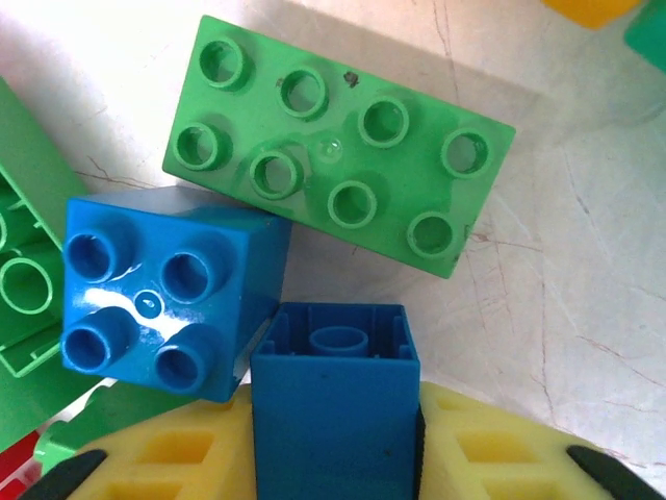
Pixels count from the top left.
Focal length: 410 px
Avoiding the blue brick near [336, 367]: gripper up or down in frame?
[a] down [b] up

[a] down

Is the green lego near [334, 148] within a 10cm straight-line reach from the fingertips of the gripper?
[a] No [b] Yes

[b] Yes

